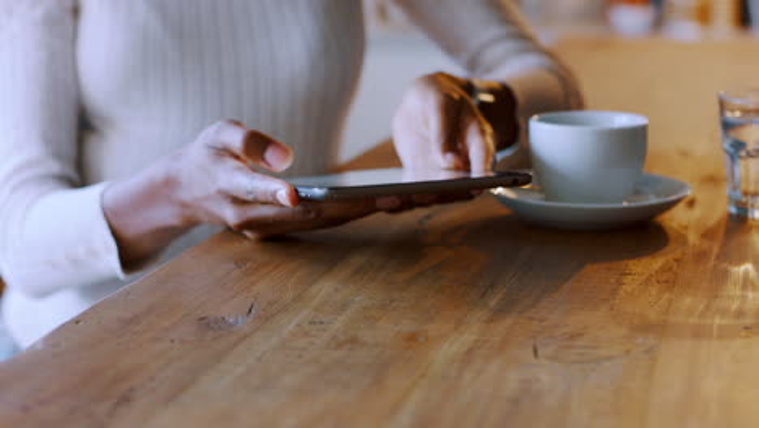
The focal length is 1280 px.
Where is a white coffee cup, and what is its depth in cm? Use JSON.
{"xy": [587, 154], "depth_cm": 107.8}
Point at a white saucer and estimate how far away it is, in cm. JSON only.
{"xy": [596, 214], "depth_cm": 106.1}
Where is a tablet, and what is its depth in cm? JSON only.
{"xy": [401, 182], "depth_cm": 98.1}
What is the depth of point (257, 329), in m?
0.887
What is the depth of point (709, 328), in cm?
87.8
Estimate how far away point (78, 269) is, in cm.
120.9
